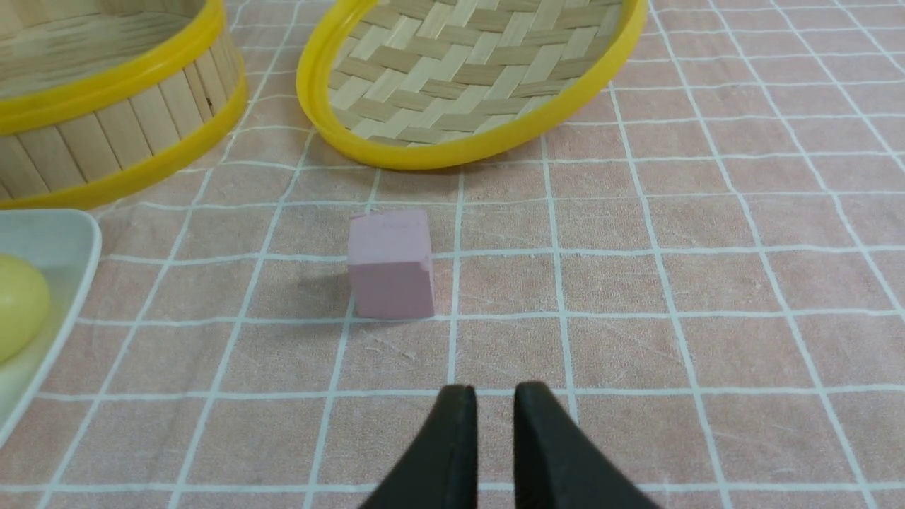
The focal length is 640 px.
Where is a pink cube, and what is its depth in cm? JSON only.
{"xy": [391, 267], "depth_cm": 26.3}
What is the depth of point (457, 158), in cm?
34.5
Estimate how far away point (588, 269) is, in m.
0.302
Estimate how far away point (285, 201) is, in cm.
35.3
